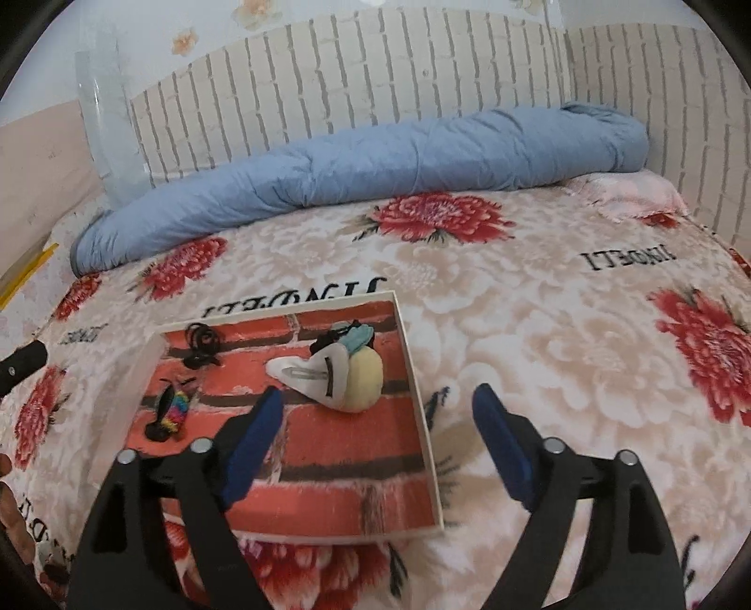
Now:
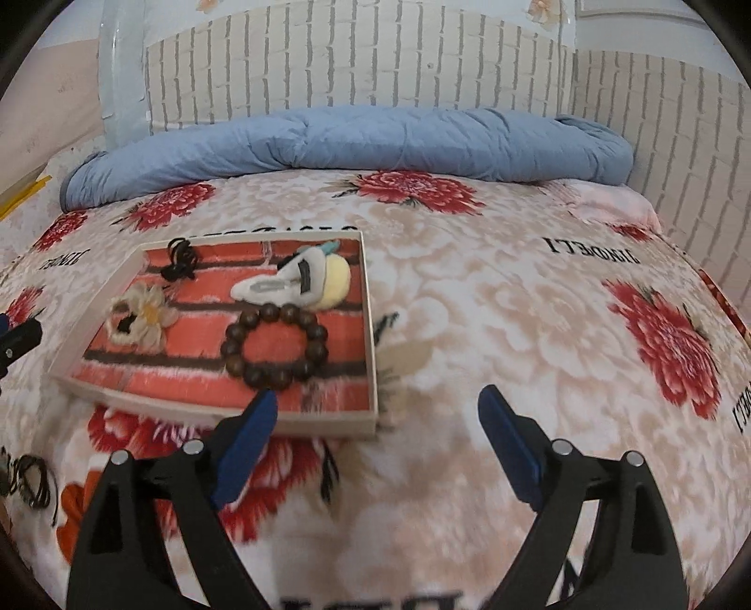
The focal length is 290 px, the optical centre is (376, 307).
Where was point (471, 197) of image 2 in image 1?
[498, 216]
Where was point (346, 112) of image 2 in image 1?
[349, 139]
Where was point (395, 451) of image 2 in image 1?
[461, 543]
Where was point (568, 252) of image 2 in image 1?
[609, 266]
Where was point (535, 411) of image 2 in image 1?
hidden
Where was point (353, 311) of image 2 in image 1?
[399, 393]
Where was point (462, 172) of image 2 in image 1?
[482, 186]
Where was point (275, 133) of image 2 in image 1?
[278, 173]
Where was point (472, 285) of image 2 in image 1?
[521, 337]
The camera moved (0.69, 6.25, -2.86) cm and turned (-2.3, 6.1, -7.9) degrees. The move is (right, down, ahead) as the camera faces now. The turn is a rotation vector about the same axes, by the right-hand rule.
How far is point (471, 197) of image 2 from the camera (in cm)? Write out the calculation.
In image 1: (498, 216)
Lens distortion: too large to triangulate
Estimated depth ≈ 55.1 cm
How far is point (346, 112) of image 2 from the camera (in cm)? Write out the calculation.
In image 1: (349, 139)
Lens distortion: too large to triangulate
Estimated depth ≈ 67.0 cm
